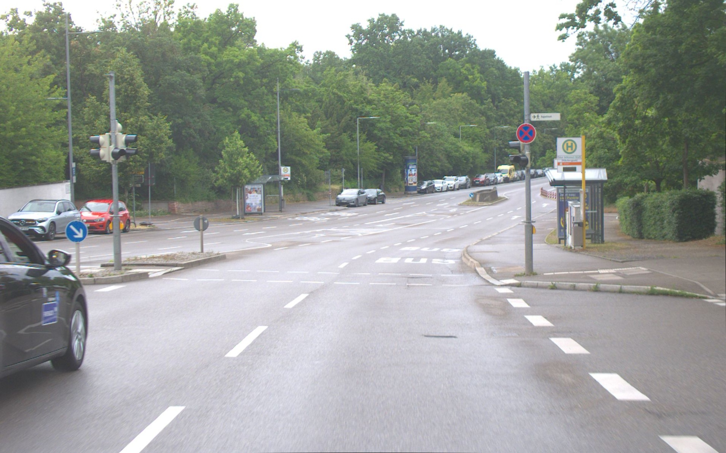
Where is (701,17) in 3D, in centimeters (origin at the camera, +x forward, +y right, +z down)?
(3503, 921, -550)

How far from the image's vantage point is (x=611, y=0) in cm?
3839

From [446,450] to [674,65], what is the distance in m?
30.3

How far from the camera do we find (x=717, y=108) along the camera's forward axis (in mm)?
38856

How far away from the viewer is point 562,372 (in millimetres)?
11703

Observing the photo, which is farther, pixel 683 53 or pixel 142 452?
pixel 683 53

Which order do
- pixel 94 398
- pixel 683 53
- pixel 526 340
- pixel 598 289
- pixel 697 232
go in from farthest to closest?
pixel 697 232 > pixel 683 53 > pixel 598 289 > pixel 526 340 > pixel 94 398

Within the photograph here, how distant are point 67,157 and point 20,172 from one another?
6.90 m

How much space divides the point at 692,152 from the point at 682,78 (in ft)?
33.1

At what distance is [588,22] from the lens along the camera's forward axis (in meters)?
38.7

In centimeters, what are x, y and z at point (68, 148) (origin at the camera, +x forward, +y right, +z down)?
(6736, -1520, -378)

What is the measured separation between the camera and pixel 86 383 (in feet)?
36.3

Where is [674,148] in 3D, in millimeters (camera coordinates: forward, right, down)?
(46970, 11394, -2650)

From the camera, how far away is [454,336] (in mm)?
15070

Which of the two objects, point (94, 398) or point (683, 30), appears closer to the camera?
point (94, 398)

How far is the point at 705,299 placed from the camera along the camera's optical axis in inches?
803

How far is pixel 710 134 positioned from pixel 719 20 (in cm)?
1041

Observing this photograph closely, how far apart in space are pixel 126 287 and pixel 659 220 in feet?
108

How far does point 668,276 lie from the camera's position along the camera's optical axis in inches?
934

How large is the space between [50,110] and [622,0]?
36.8 meters

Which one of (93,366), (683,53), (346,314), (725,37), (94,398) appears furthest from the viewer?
(683,53)

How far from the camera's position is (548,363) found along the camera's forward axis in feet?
40.3

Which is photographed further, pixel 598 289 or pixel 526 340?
pixel 598 289
